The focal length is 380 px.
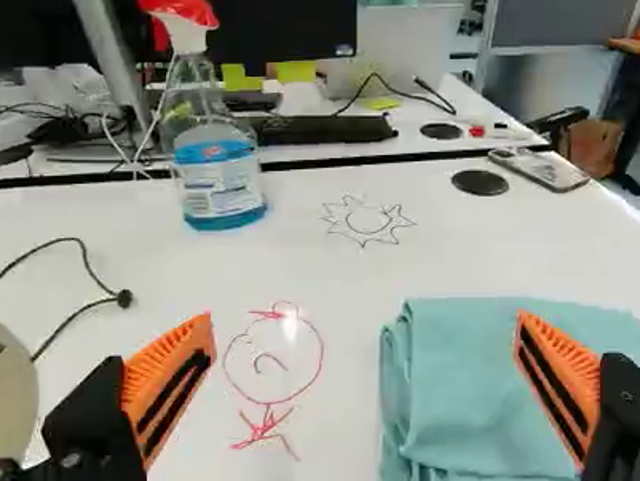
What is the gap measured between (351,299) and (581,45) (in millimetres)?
2275

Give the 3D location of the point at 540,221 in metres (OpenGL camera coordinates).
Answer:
(0.302, 0.027, -0.493)

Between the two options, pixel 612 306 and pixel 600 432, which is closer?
pixel 600 432

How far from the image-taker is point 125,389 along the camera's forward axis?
0.13 metres

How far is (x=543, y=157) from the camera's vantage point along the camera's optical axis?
2.083ft

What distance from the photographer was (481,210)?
1.726 ft

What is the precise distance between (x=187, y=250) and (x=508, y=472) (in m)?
0.41

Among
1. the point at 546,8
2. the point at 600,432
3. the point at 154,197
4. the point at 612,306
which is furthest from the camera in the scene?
the point at 546,8

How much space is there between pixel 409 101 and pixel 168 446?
88.7cm

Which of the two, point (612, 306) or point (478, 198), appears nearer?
point (612, 306)

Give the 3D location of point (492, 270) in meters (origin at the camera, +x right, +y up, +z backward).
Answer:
(0.199, -0.034, -0.421)

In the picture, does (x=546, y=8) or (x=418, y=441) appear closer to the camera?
(x=418, y=441)

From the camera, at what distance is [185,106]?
44.0 cm

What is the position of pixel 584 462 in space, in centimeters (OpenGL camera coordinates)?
(8.6, -7.2, -11.4)

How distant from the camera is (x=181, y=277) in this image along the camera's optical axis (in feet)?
1.47

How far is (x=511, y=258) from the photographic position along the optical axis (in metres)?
0.44

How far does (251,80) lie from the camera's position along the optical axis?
2.563 feet

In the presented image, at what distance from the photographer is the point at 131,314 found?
40.6 cm

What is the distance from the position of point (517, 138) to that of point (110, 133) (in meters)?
0.78

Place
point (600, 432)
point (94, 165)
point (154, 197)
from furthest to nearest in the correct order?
1. point (94, 165)
2. point (154, 197)
3. point (600, 432)

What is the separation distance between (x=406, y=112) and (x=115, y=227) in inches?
25.31

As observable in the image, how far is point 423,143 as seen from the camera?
0.73 m

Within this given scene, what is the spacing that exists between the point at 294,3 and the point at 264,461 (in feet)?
2.24
